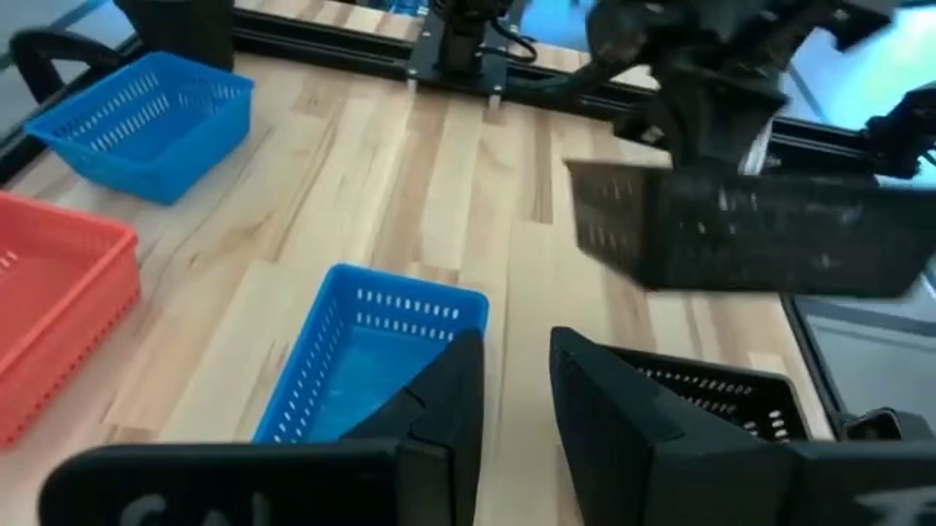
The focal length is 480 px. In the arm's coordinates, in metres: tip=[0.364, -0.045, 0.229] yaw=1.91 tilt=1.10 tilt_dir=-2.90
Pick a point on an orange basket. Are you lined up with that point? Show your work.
Orange basket: at (73, 300)
Going straight down, the gripper lands: below the image
Error right in the image ≈ -0.225 m
Error up in the image ≈ 0.117 m
Image right, in the arm's axes = (cos(yaw), sin(yaw)) = (cos(1.91), sin(1.91)) = (-0.333, 0.943)
Image up, in the arm's axes = (-sin(yaw), cos(yaw)) = (-0.943, -0.333)
Move = error right * image right + error up * image up = -0.225 * (-0.333, 0.943) + 0.117 * (-0.943, -0.333) = (-0.035, -0.251) m
Goal = tip + move = (0.364, -0.045) + (-0.035, -0.251) = (0.329, -0.296) m
Distance to move = sqrt((-0.035)^2 + (-0.251)^2) = 0.253 m
Lined up (within 0.02 m)? 0.253 >= 0.02, so no
